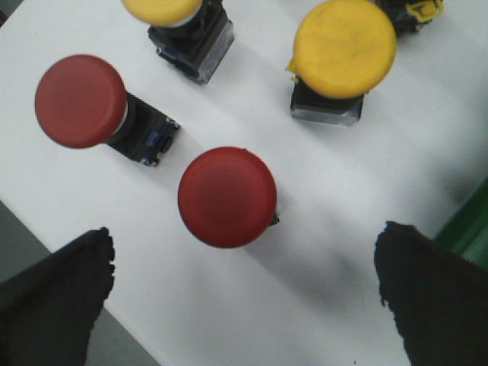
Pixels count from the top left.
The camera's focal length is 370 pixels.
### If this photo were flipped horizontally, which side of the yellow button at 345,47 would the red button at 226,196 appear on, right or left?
right

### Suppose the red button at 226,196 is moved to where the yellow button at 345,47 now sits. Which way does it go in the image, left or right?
right

